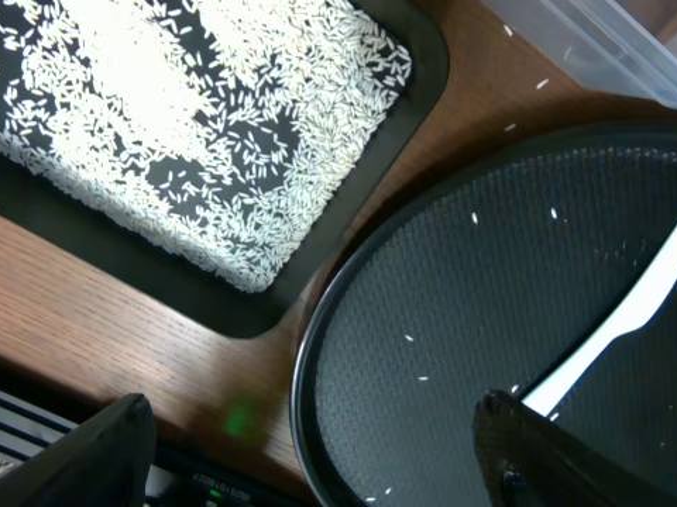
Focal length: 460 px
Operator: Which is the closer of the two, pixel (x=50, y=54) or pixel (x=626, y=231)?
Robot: That would be pixel (x=50, y=54).
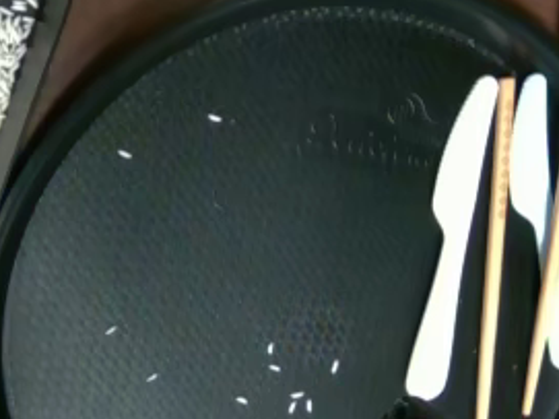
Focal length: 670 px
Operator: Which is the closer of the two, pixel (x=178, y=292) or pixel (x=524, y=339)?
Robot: That would be pixel (x=178, y=292).
